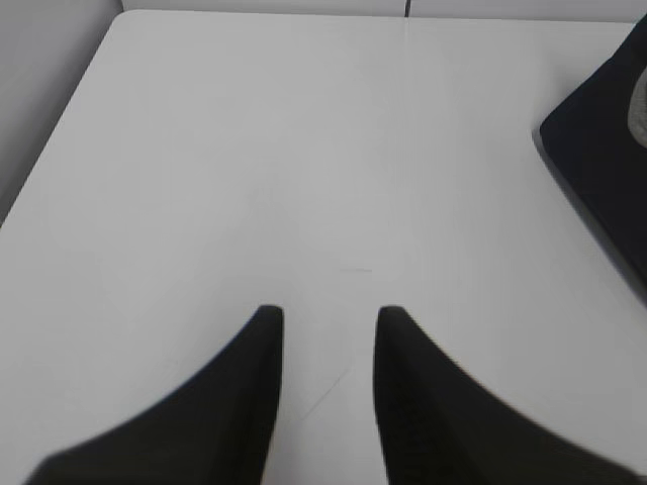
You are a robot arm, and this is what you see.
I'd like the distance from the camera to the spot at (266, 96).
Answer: Roughly 593 millimetres from the viewpoint.
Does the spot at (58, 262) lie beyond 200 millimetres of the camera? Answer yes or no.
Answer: yes
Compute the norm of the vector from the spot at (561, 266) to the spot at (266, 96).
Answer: I get 369 millimetres.
